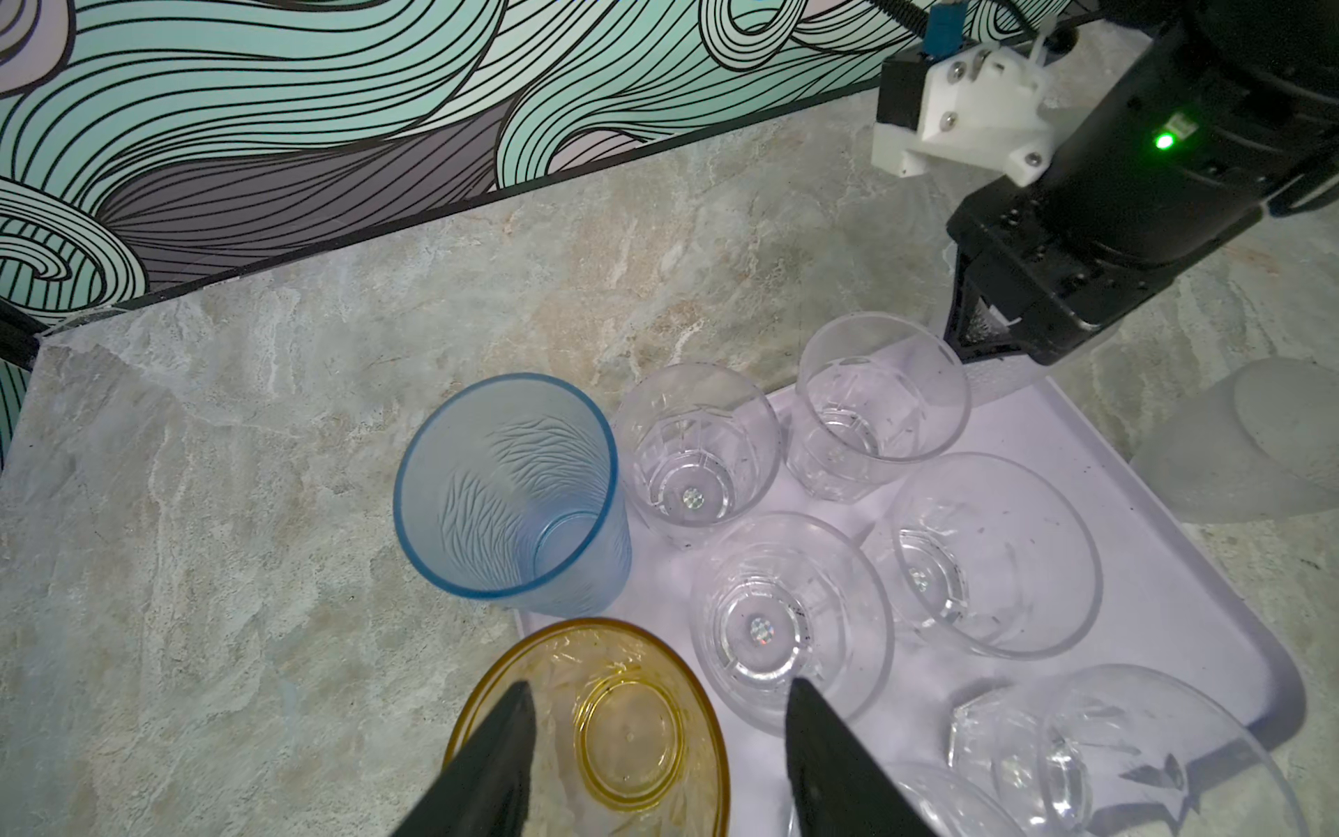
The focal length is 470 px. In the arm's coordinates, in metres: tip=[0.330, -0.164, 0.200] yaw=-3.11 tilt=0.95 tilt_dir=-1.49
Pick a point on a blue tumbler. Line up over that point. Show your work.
Blue tumbler: pixel (508, 486)
Going straight down, the gripper lands at: (668, 700)
Gap right in the image ≈ -0.085 m
Gap up in the image ≈ 0.092 m
Image right, in the arm's axes = (cos(yaw), sin(yaw)) = (cos(-3.11), sin(-3.11)) = (-1.000, -0.032)
Image up, in the arm's axes = (-sin(yaw), cos(yaw)) = (0.032, -1.000)
Move = gap right × image right + gap up × image up = -0.085 × (-1.000, -0.032) + 0.092 × (0.032, -1.000) = (0.088, -0.089) m
New position = tip + move = (0.330, -0.164) + (0.088, -0.089) = (0.418, -0.253) m
Length of the move = √(0.088² + (-0.089)²) = 0.125 m
Lined up already (within 0.02 m)? 0.125 ≥ 0.02, so no
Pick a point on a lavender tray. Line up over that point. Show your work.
Lavender tray: pixel (1161, 579)
Going straight down, the gripper lands at: (668, 700)
Gap right in the image ≈ 0.286 m
Gap up in the image ≈ 0.057 m
Image right, in the arm's axes = (cos(yaw), sin(yaw)) = (cos(-3.11), sin(-3.11)) = (-1.000, -0.032)
Image up, in the arm's axes = (-sin(yaw), cos(yaw)) = (0.032, -1.000)
Move = gap right × image right + gap up × image up = 0.286 × (-1.000, -0.032) + 0.057 × (0.032, -1.000) = (-0.284, -0.066) m
New position = tip + move = (0.330, -0.164) + (-0.284, -0.066) = (0.046, -0.230) m
Length of the move = √((-0.284)² + (-0.066)²) = 0.292 m
Lined up already (within 0.02 m)? 0.292 ≥ 0.02, so no
